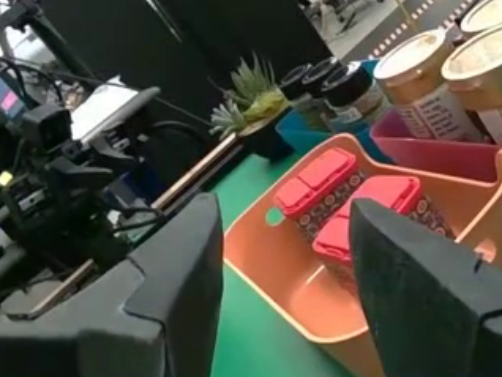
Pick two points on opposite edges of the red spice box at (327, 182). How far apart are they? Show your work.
Actual size ≈ 6.6 cm
Edges: (291, 219), (354, 156)
Apparent size = sqrt((354 - 291)^2 + (219 - 156)^2) = 89 px
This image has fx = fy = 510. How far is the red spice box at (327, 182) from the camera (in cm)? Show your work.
Distance = focal length * actual size / apparent size = 510 * 6.6 / 89 = 37.8 cm
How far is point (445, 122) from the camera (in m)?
0.38
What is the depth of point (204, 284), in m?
0.08
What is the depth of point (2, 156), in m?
0.62
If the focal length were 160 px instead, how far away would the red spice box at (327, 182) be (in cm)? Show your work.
Distance = focal length * actual size / apparent size = 160 * 6.6 / 89 = 11.9 cm
